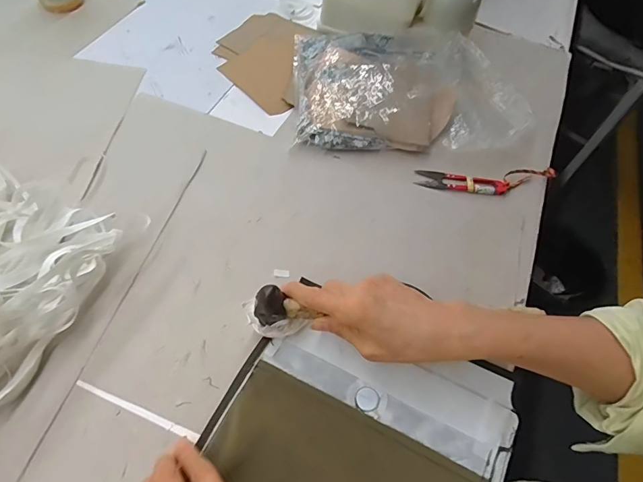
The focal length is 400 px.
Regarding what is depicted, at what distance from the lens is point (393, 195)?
0.510 m

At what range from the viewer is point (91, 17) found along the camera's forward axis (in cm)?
66.7

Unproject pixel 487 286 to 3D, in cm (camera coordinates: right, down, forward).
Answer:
(18.6, 5.2, 45.1)

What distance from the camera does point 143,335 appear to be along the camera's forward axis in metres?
0.389

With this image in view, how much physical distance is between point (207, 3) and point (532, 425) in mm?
1087

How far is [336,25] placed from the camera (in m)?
0.678

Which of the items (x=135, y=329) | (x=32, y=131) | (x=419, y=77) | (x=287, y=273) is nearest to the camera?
(x=135, y=329)

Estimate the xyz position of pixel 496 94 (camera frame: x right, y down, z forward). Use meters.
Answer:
(0.265, -0.222, 0.609)

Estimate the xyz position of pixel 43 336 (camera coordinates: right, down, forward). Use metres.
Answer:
(-0.257, 0.088, 0.364)

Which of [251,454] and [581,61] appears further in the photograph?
[581,61]

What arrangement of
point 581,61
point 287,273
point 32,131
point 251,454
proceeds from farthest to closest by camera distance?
point 581,61, point 32,131, point 287,273, point 251,454

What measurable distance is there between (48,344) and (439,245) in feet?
1.374

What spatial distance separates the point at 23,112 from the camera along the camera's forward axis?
0.519 meters

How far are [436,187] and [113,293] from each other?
1.320 feet

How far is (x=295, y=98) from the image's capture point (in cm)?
58.2

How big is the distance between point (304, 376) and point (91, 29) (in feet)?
2.152

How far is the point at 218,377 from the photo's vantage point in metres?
0.374

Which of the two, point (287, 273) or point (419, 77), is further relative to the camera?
point (419, 77)

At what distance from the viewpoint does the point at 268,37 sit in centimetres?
67.1

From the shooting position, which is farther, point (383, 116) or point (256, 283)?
point (383, 116)

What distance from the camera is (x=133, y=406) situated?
35.5cm

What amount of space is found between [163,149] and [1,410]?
327mm

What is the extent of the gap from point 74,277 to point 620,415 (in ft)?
1.613
